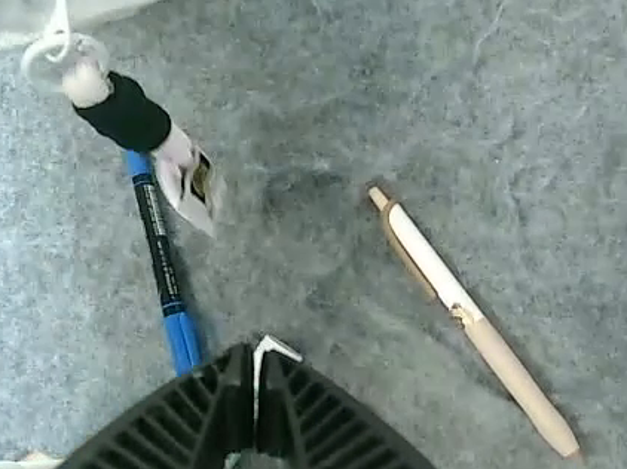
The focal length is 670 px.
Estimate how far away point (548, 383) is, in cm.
27.8
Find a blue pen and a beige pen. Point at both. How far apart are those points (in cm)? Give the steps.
Blue pen: pixel (162, 279), depth ≈ 32.3 cm
Beige pen: pixel (467, 324), depth ≈ 28.5 cm
Offset in the image plane ≈ 13.9 cm
Depth offset = 32.3 - 28.5 = 3.8 cm
Distance = √(offset in the image plane² + depth offset²) = √(13.9² + 3.8²) = 14.4 cm
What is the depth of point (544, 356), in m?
0.281
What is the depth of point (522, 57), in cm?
30.3
